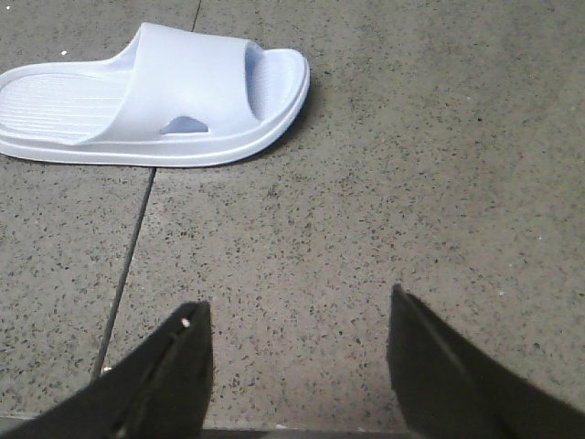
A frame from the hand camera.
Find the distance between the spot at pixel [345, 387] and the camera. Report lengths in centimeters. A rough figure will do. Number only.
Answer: 23
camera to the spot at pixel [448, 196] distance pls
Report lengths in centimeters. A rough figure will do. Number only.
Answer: 30
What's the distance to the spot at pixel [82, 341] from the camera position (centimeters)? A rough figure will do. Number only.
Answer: 25
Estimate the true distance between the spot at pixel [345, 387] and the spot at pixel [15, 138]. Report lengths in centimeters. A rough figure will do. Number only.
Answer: 27
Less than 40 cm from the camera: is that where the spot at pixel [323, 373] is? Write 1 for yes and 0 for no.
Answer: 1
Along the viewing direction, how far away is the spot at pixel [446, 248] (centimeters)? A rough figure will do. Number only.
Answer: 27
